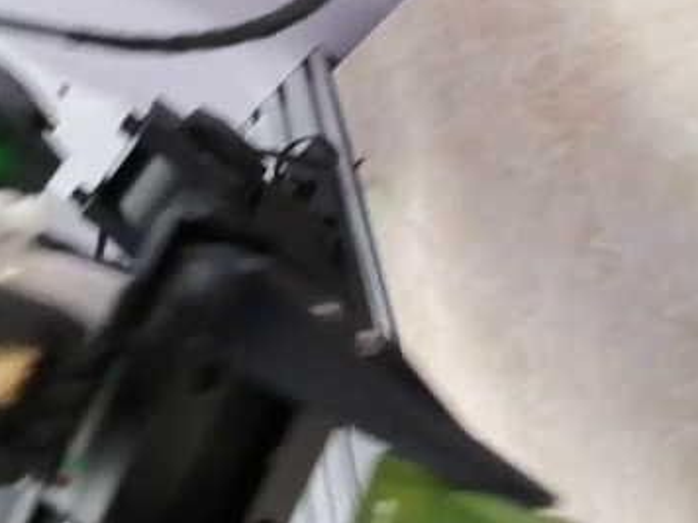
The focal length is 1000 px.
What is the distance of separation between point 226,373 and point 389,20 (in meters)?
0.521

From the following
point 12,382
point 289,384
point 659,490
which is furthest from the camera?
point 659,490

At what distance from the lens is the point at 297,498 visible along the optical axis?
254mm

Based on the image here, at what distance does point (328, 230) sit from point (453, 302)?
5.02 inches

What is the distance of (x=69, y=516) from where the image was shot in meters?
0.211

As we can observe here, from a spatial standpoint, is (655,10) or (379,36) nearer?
(655,10)

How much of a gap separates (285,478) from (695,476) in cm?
18.0

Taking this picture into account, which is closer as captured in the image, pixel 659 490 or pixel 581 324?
pixel 659 490

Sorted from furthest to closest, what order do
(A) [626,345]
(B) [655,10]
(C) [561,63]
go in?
(C) [561,63] → (B) [655,10] → (A) [626,345]

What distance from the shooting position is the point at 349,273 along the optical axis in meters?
0.576

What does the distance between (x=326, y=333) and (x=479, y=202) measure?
1.108ft

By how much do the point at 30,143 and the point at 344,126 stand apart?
15.00 inches

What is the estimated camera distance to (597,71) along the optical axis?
0.504 metres

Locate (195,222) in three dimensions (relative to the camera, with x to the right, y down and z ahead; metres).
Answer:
(-0.034, -0.009, 0.220)

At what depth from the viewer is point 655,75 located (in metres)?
0.468

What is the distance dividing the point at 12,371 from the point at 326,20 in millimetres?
619

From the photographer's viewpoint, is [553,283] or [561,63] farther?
[561,63]

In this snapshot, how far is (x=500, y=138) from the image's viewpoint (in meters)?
0.538

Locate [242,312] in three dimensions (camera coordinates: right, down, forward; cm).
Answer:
(-2.2, 1.0, 20.4)

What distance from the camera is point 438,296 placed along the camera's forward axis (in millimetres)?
514

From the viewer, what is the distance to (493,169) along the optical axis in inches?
20.89

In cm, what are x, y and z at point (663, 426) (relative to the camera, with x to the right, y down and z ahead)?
(12.2, 6.3, 37.5)

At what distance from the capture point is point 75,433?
0.697ft
